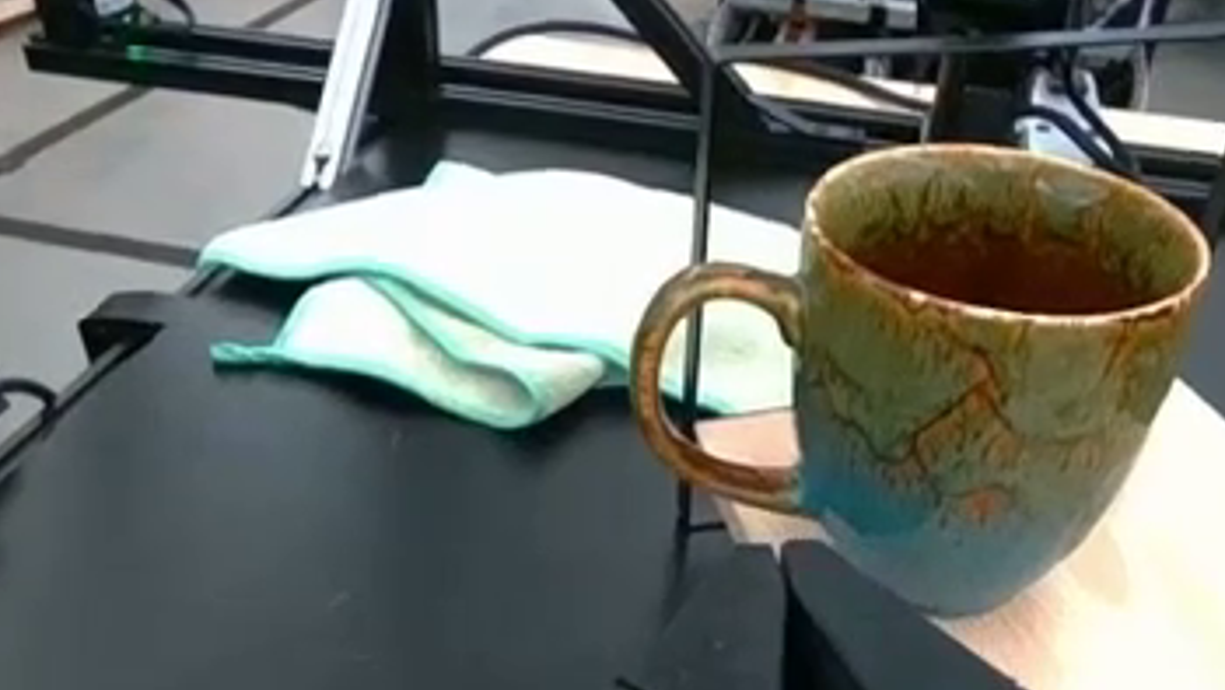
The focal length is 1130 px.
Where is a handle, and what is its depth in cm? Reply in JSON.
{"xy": [764, 488], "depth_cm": 32.8}
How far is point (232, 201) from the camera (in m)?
2.55
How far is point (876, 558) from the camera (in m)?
0.32
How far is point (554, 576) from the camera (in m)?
0.40
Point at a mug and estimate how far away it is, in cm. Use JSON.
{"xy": [981, 313], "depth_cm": 25.2}
